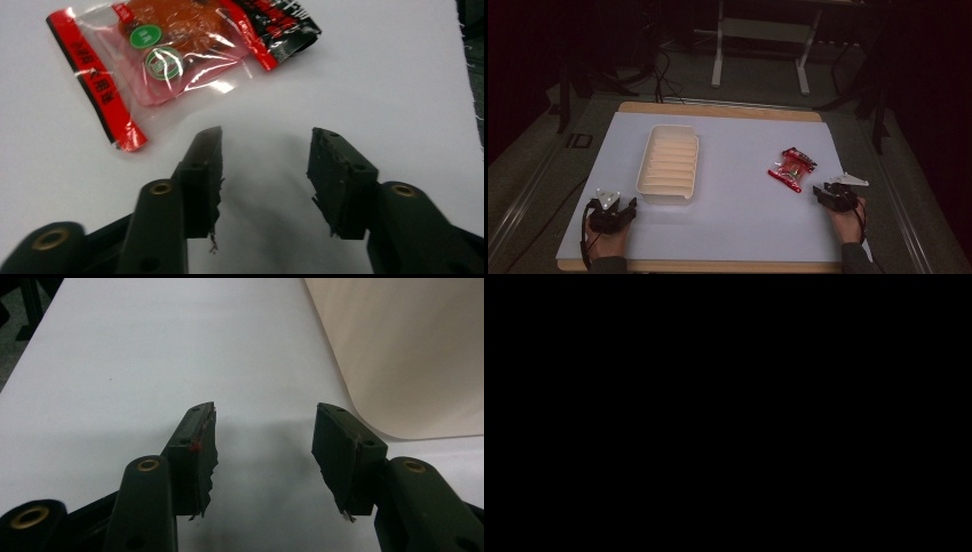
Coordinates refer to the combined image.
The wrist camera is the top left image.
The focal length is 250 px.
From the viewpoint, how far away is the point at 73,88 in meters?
0.143

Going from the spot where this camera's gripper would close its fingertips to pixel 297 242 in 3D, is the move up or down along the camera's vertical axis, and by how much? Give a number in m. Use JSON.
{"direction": "down", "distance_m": 0.040}

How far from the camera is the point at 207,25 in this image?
0.146m

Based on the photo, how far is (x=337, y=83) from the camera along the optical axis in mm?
152

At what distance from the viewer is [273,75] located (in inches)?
6.01

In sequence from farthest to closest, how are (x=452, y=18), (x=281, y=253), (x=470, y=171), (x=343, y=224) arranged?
(x=452, y=18) > (x=470, y=171) > (x=281, y=253) > (x=343, y=224)

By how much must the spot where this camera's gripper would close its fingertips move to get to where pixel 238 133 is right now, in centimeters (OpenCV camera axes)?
(-1.0, -0.8, 2.0)

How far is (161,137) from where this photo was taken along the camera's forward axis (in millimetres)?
130

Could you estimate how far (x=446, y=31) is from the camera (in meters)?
0.179

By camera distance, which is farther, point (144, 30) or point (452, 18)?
point (452, 18)

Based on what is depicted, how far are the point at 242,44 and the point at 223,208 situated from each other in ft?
0.309

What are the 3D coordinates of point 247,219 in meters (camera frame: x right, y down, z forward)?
(0.003, 0.037, 0.112)

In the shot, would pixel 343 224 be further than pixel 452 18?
No

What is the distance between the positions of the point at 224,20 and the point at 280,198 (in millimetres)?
107

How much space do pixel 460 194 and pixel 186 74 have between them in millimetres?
153

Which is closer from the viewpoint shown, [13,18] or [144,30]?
[144,30]

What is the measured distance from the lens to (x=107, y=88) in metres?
0.134

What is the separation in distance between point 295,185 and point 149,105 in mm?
86

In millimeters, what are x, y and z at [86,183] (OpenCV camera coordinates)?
(-74, 22, 117)

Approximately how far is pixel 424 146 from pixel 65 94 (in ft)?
0.659

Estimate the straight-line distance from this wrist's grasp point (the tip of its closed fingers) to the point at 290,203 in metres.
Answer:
0.029

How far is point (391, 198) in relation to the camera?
6.2 cm

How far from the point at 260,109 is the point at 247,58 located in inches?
1.32

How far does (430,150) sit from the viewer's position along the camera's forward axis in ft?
0.433

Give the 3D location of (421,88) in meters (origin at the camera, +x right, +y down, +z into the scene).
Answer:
(0.111, -0.030, 0.152)

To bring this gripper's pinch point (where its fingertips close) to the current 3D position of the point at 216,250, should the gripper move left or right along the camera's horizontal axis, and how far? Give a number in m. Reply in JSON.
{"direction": "left", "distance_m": 0.020}

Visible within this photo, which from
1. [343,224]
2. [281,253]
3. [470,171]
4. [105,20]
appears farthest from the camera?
[105,20]
